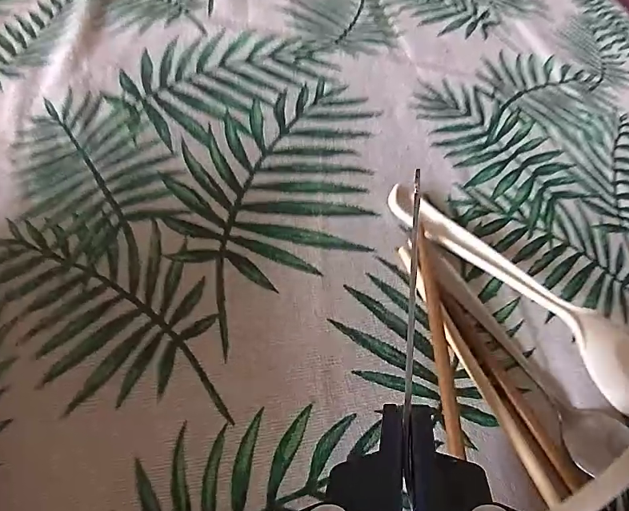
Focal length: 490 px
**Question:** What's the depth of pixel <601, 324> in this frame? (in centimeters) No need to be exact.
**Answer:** 17 centimeters.

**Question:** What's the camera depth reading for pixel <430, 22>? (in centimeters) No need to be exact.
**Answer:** 30 centimeters.

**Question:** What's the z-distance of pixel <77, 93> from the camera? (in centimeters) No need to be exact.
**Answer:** 23 centimeters.

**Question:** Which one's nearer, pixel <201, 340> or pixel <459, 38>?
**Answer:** Pixel <201, 340>.

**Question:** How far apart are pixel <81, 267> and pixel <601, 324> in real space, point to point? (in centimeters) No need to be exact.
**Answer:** 21 centimeters.

